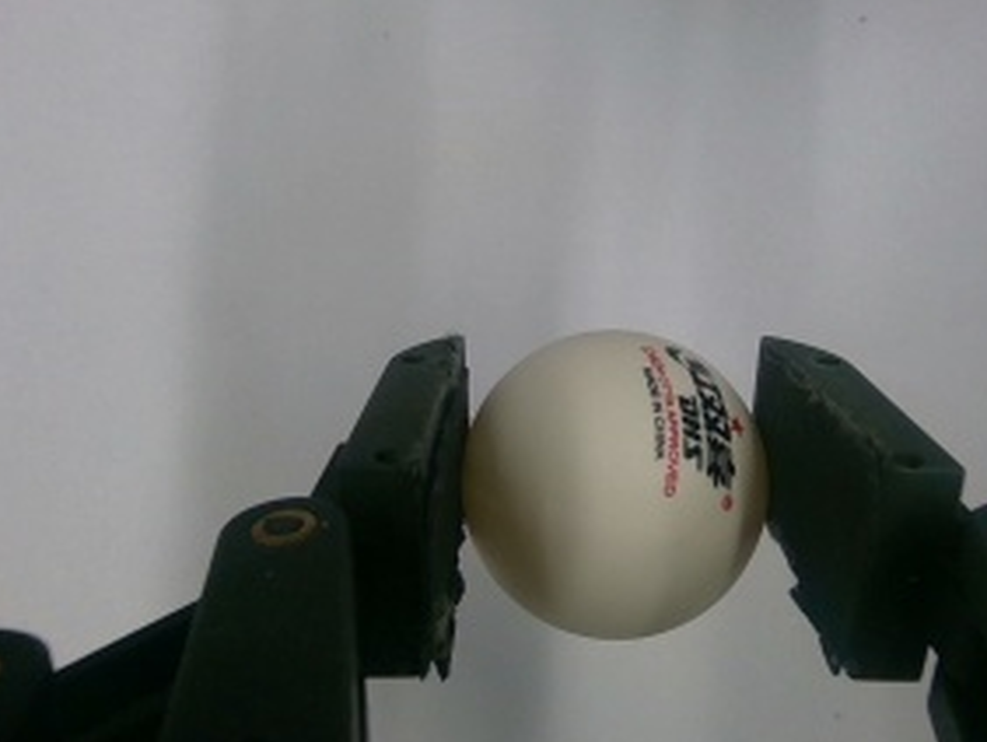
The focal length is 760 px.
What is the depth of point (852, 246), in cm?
20.9
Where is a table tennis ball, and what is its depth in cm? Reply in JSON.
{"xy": [614, 470], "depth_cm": 7.5}
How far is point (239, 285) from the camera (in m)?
0.231
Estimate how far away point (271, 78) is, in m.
0.233
